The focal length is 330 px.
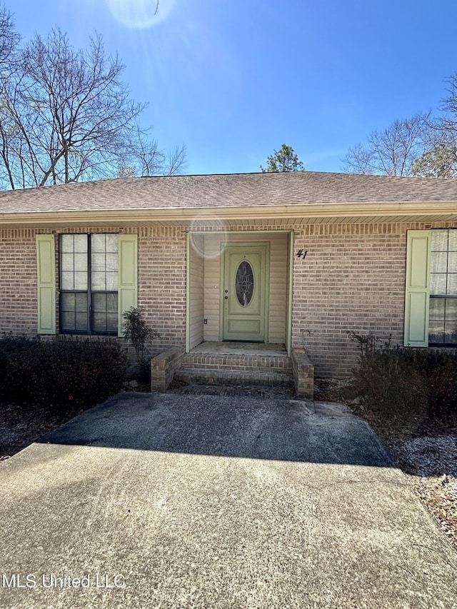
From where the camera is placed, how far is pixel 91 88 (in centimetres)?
1752

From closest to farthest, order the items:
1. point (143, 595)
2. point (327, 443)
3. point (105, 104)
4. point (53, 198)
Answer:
point (143, 595) → point (327, 443) → point (53, 198) → point (105, 104)

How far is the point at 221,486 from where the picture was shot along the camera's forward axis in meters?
2.52

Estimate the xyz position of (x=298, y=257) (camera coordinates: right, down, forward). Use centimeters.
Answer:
(119, -80, 558)

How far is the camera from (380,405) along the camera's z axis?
4016 mm

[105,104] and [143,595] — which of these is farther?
[105,104]

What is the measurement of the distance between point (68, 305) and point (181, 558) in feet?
17.5

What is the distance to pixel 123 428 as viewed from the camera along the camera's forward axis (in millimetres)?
3582

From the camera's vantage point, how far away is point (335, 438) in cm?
336

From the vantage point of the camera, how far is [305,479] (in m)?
2.62

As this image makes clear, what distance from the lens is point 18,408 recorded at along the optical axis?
15.1 feet

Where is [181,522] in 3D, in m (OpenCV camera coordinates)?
(-0.31, 1.41, 2.12)

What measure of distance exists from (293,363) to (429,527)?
3117 millimetres

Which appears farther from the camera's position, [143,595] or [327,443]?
[327,443]

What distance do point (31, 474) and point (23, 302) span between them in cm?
448

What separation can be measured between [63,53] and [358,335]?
807 inches

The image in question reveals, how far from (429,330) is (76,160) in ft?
62.8

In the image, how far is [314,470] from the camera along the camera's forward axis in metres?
2.75

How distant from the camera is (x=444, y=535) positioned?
2055 millimetres

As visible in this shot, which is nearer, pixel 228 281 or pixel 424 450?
pixel 424 450

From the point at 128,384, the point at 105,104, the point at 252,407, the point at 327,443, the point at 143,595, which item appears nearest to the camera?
the point at 143,595

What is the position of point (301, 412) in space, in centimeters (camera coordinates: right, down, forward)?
(89, 132, 402)

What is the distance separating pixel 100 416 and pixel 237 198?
3.98m
